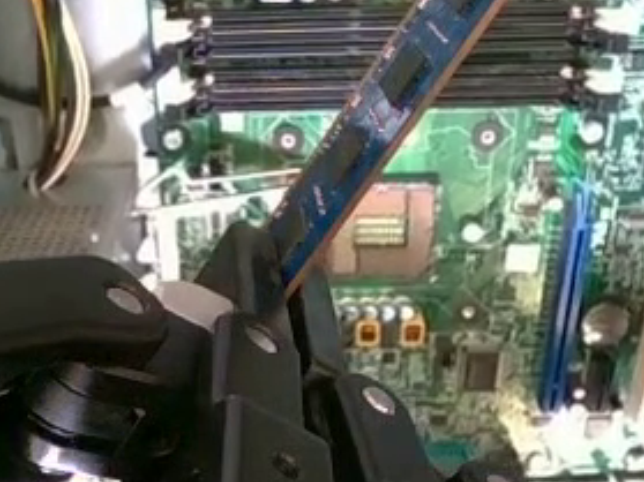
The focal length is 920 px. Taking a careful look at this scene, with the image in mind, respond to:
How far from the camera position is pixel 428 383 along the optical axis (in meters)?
0.402

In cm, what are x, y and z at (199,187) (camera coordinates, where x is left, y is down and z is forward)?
(4.6, -2.0, 34.3)

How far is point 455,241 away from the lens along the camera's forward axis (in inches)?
14.73

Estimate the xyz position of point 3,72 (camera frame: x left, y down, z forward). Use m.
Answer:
(0.120, -0.064, 0.339)

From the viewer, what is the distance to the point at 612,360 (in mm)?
401

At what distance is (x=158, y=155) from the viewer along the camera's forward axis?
1.163 ft

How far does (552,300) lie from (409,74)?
267mm

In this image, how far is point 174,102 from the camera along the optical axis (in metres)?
0.338

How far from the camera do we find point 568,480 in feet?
1.418

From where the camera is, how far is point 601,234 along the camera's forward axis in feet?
1.240

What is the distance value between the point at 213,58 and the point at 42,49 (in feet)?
0.206

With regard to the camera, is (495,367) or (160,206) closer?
(160,206)

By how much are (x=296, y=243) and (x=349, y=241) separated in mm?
220

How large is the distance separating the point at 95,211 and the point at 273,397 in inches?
8.83

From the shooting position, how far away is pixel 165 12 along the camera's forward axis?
0.325 metres

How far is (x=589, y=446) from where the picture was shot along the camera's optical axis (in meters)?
0.424

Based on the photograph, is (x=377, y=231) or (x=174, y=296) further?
(x=377, y=231)

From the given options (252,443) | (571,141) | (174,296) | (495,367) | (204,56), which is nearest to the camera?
(252,443)

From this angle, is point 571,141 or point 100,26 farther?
point 571,141

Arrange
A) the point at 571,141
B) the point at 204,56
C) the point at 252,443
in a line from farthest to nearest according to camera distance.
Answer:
the point at 571,141 → the point at 204,56 → the point at 252,443

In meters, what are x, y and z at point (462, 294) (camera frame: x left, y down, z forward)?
(-0.057, 0.022, 0.385)

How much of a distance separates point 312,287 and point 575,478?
1.056 ft
